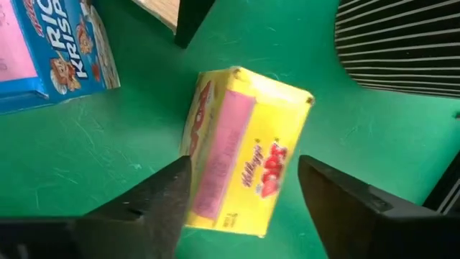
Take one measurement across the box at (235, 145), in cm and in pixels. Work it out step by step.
Actual size ≈ 6.8 cm
Edges: (206, 228), (261, 76)
Size in pixels = √((261 − 206)² + (228 − 76)²) = 162 px
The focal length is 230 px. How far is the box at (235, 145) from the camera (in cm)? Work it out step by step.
Distance = focal length × actual size / size in pixels = 230 × 6.8 / 162 = 9.7 cm
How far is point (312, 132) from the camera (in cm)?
24.4
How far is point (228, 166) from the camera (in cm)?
9.6
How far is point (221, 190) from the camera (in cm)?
9.7
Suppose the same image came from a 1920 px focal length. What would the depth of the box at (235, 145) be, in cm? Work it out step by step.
Distance = focal length × actual size / size in pixels = 1920 × 6.8 / 162 = 80.6 cm
